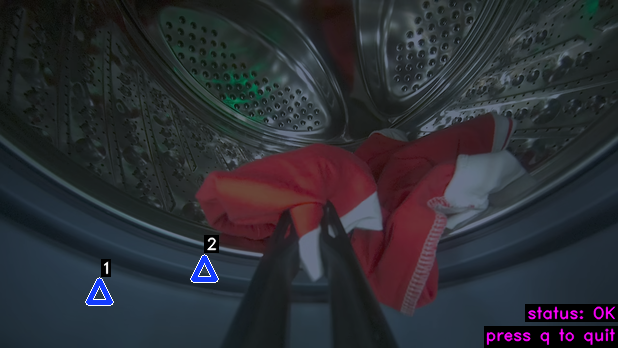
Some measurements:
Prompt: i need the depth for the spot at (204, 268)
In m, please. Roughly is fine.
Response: About 0.18 m.

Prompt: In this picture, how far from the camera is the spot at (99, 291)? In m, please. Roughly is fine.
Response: About 0.13 m.

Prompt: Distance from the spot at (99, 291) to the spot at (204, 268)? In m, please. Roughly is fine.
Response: About 0.06 m.

